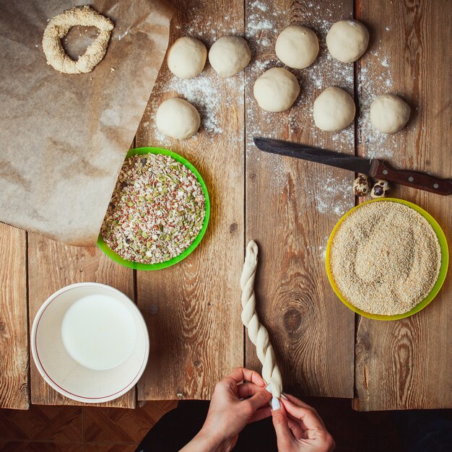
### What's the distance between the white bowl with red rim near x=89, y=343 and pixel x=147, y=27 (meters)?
0.480 meters

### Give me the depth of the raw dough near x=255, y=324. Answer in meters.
0.997 meters

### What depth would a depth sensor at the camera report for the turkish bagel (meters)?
0.986 meters

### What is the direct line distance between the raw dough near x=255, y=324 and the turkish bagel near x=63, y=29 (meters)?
0.525 meters

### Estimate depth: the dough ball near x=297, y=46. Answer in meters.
0.976 meters

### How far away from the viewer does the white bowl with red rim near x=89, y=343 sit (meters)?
1.004 meters

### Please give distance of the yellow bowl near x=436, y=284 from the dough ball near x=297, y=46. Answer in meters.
0.413 meters

